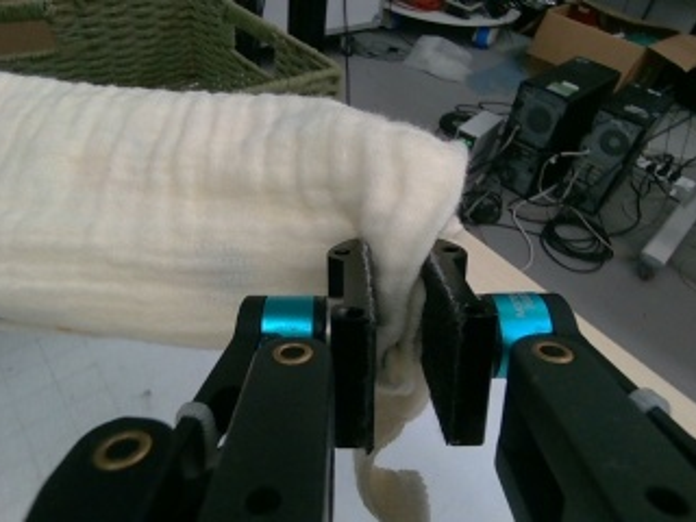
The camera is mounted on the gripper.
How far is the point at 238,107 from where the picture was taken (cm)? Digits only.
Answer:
16
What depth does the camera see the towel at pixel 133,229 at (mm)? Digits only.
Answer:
129
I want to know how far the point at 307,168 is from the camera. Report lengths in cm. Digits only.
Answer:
13
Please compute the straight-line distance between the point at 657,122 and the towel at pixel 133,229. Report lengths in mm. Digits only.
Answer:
1723
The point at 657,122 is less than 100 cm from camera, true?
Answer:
Nope.
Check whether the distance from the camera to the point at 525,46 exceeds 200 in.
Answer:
Nope.
